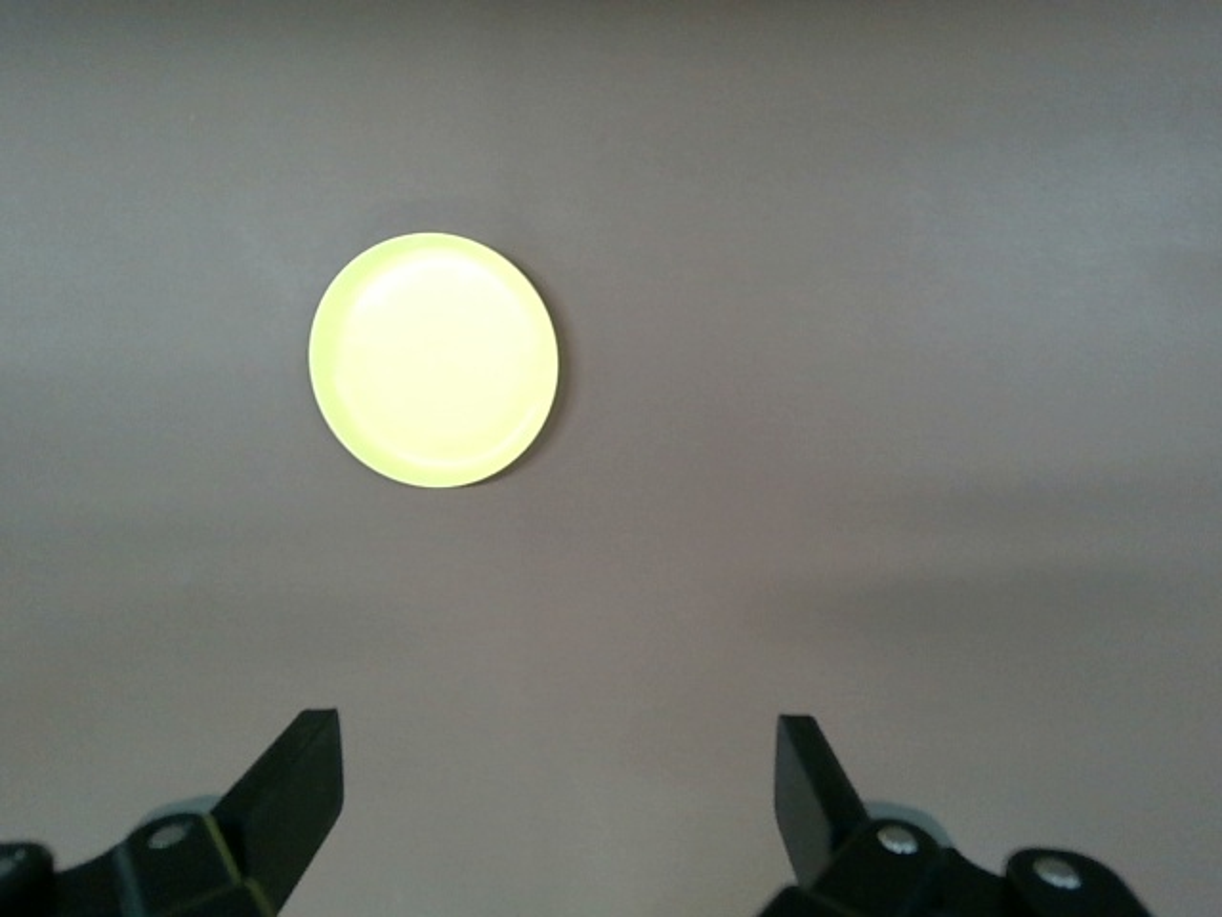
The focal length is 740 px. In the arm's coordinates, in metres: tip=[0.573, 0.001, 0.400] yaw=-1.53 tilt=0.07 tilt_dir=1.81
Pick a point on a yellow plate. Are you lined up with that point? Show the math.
Yellow plate: at (434, 362)
Spot straight below the gripper: (634, 471)
Gap right in the picture: about -0.150 m
Gap up in the picture: about 0.084 m
Picture right, in the arm's axes = (cos(yaw), sin(yaw)) = (cos(-1.53), sin(-1.53)) = (0.041, -0.999)
Picture up, in the arm's axes = (-sin(yaw), cos(yaw)) = (0.999, 0.041)
Move = gap right * picture right + gap up * picture up = -0.150 * (0.041, -0.999) + 0.084 * (0.999, 0.041) = (0.078, 0.153) m
Target = tip + move = (0.573, 0.001) + (0.078, 0.153) = (0.651, 0.154) m
Distance to move = sqrt(0.078^2 + 0.153^2) = 0.172 m
Lined up (within 0.02 m)? 0.172 >= 0.02, so no
